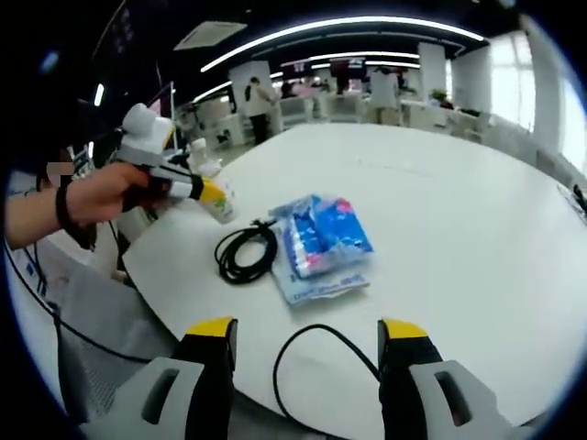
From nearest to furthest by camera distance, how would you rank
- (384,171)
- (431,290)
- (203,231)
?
1. (431,290)
2. (203,231)
3. (384,171)

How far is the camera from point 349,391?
140 millimetres

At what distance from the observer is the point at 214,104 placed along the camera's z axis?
3563 millimetres

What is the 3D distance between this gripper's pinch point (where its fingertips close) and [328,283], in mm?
110

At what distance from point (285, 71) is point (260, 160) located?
3.277 meters

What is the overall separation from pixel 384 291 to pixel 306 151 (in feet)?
1.893

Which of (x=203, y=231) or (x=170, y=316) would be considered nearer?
(x=170, y=316)

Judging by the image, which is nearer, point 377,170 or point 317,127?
point 377,170

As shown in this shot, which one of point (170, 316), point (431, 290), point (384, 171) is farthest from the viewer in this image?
point (384, 171)

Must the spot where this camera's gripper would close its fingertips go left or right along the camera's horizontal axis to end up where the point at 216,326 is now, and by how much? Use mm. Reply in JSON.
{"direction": "left", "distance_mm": 58}

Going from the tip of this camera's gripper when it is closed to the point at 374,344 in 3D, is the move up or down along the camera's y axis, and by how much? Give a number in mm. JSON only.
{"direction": "down", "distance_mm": 73}

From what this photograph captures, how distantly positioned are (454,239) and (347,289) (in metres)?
0.221

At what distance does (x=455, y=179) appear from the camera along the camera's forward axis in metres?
0.402

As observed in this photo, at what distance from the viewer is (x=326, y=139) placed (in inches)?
30.29

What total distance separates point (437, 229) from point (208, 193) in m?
0.386

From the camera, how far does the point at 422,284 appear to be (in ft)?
0.712

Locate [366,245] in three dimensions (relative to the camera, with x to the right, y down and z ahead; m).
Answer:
(0.089, 0.023, 0.258)

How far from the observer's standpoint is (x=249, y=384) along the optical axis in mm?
158

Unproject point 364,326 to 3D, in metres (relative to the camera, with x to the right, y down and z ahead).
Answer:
(0.072, 0.114, 0.195)

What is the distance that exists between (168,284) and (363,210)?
0.397m

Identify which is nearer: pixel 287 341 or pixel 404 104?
pixel 287 341

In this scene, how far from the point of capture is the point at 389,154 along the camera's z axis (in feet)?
1.835

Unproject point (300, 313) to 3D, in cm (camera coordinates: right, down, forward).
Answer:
(-0.2, 10.6, 22.3)

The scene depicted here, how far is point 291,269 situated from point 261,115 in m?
3.390

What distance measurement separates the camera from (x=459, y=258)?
0.756ft

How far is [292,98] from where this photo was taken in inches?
99.58

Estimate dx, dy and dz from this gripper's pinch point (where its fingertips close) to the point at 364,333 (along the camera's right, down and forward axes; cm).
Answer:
(6.0, 6.4, 6.1)
